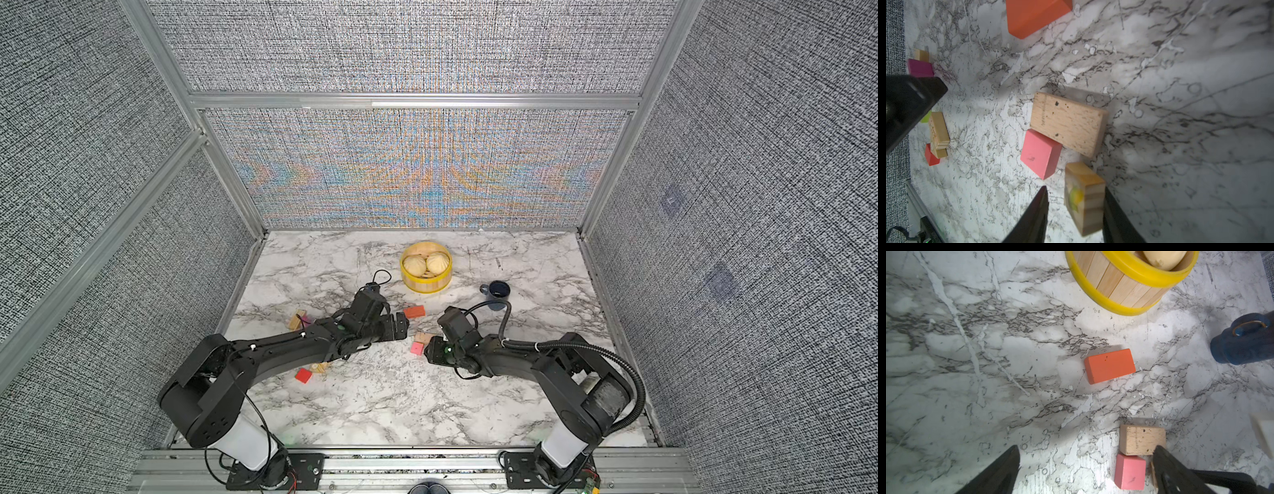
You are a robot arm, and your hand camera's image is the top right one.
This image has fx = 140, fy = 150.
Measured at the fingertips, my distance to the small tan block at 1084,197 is 2 cm.
